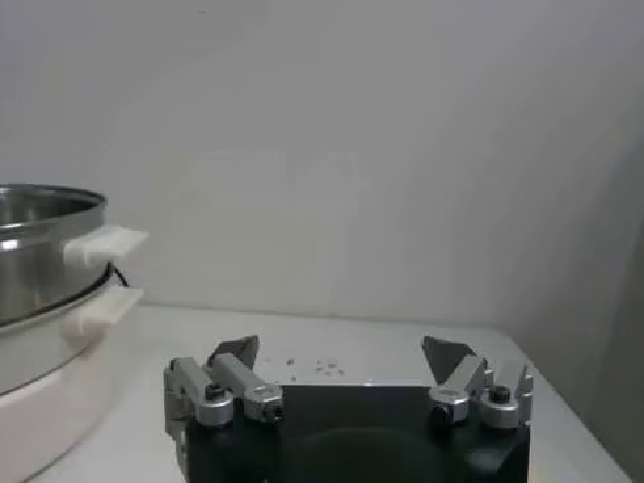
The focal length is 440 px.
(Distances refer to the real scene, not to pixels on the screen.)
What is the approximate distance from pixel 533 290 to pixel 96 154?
28.92 inches

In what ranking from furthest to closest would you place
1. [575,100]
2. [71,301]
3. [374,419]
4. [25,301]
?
[575,100] → [71,301] → [25,301] → [374,419]

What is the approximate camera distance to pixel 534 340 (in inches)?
28.24

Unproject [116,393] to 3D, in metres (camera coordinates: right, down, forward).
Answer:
(-0.232, 0.170, 0.485)

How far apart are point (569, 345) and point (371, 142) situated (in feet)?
1.540

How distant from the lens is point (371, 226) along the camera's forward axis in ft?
2.263

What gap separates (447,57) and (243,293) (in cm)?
48.1

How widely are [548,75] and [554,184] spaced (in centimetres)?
15.8

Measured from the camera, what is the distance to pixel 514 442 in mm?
135

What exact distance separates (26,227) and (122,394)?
0.242 m

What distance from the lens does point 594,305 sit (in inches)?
27.38

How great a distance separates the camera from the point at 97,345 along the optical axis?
410mm

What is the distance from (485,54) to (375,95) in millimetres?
165

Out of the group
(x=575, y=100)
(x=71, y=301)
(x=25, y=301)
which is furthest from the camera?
(x=575, y=100)

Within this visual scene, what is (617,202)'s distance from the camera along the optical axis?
25.83 inches

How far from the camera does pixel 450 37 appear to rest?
2.033ft

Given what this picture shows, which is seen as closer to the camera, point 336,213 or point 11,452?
point 11,452

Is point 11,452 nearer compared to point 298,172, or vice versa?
point 11,452

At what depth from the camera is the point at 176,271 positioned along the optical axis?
72.9 centimetres

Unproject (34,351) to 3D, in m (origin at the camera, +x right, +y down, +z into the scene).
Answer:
(-0.237, 0.090, 0.355)

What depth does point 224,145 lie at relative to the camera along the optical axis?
0.677m

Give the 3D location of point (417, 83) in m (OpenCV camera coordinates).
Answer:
(0.140, -0.231, 0.636)

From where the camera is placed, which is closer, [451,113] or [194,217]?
[451,113]
